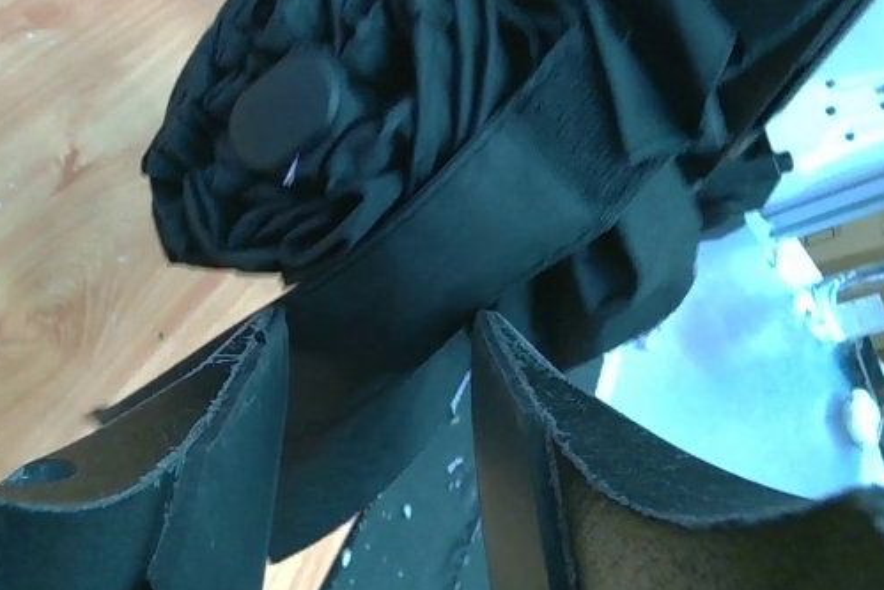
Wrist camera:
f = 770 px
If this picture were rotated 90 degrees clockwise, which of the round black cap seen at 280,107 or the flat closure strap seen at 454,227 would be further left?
the flat closure strap
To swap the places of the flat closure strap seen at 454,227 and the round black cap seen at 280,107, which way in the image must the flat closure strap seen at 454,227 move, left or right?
left
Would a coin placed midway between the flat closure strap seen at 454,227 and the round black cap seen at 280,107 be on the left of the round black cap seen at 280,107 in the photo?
no
